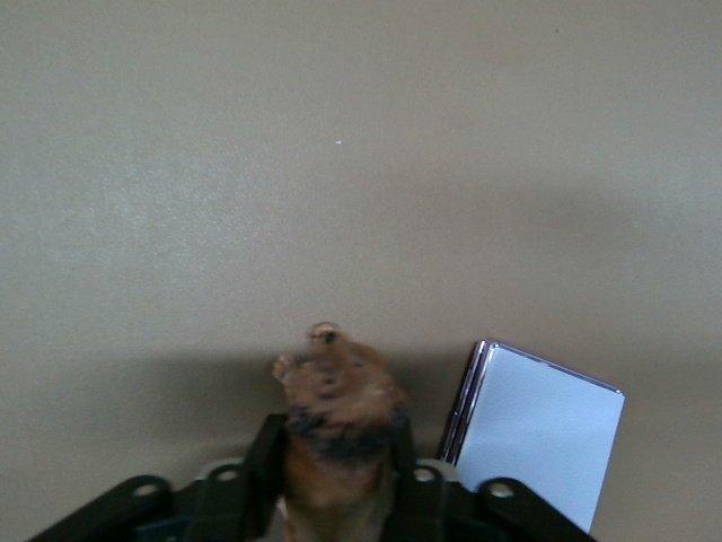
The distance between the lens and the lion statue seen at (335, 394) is 12.5 cm.
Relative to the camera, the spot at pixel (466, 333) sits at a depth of 19.4 cm.
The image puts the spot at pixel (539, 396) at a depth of 18.4 cm.
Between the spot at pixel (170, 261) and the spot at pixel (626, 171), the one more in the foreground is the spot at pixel (170, 261).
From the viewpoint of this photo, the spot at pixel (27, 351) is 15.6 cm away.
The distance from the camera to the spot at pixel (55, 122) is 16.2 cm.
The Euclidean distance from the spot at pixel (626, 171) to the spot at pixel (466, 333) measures 11.8 cm.
